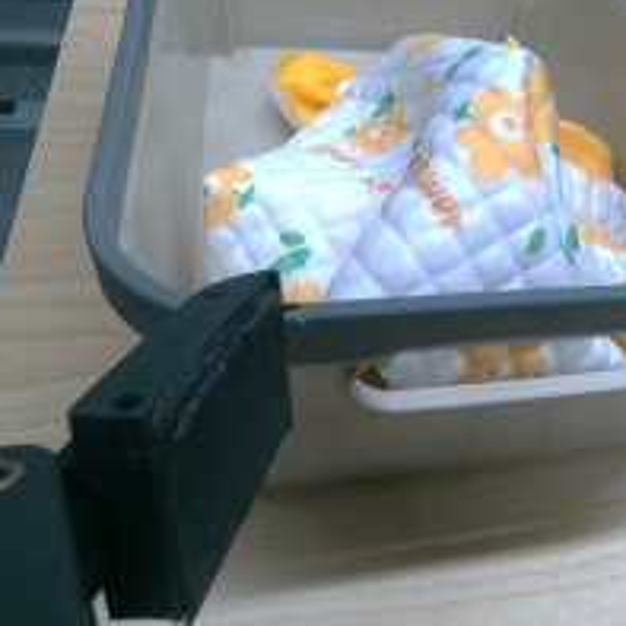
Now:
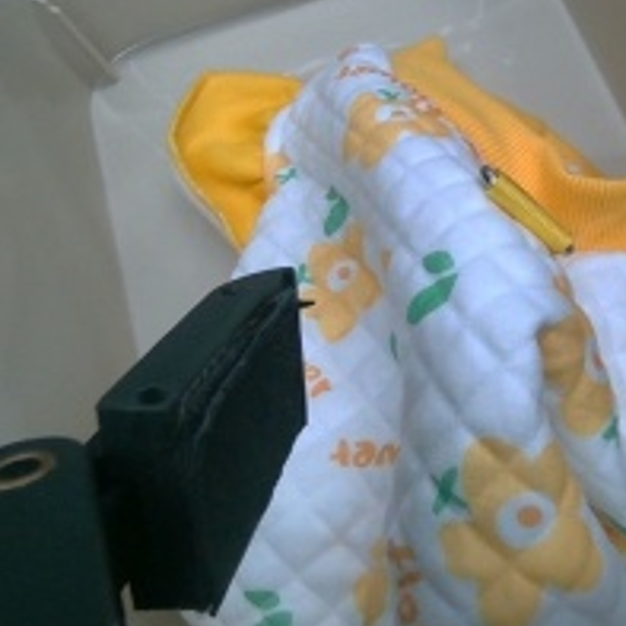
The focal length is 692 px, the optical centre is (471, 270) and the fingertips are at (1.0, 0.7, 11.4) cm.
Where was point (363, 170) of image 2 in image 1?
[421, 54]
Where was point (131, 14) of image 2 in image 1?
[258, 18]
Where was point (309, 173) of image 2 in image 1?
[366, 95]
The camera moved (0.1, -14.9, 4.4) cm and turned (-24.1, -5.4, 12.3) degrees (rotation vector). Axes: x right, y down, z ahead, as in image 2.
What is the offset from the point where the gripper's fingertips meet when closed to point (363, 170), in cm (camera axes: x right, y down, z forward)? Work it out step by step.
Match in image 1: (421, 54)
Lens distortion: small
Corrected for the turn = (421, 54) rotated by (24.1, 5.4, -12.3) degrees = (389, -321)
Disparity in y = -321 - 170 = -491 px
Pixels from centre = -321 - 270 = -591 px
Depth = (focal length * move down - pixels from centre * move ahead) / disparity = (692 * (-14.9) - (-591) * 4.4) / (-491) = (-10310.8 - (-2600.4)) / (-491) = -7710.4 / (-491) = 15.7 cm
Right of the camera = (x - centre x) * depth / focal length = (363 - 471) * 15.7 / 692 = -2.5 cm
Down from the camera = (y - centre y) * depth / focal length = (170 - 270) * 15.7 / 692 = -2.3 cm
From the fingertips = (right, down, depth) - fingertips = (-2.5, -2.3, 15.7) - (1.0, 0.7, 11.4) = (-3.5, -3.0, 4.3) cm
Between the fingers? no
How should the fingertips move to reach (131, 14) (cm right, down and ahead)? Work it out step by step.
Match in image 1: (258, 18)
Lens distortion: small
Corrected for the turn = (258, 18) rotated by (24.1, 5.4, -12.3) degrees = (183, -314)
Disparity in y = -314 - 14 = -328 px
Pixels from centre = -314 - 270 = -584 px
Depth = (focal length * move down - pixels from centre * move ahead) / disparity = (692 * (-14.9) - (-584) * 4.4) / (-328) = (-10310.8 - (-2569.6)) / (-328) = -7741.2 / (-328) = 23.6 cm
Right of the camera = (x - centre x) * depth / focal length = (131 - 471) * 23.6 / 692 = -11.6 cm
Down from the camera = (y - centre y) * depth / focal length = (14 - 270) * 23.6 / 692 = -8.7 cm
From the fingertips = (right, down, depth) - fingertips = (-11.6, -8.7, 23.6) - (1.0, 0.7, 11.4) = (-12.6, -9.4, 12.2) cm
Between the fingers? no
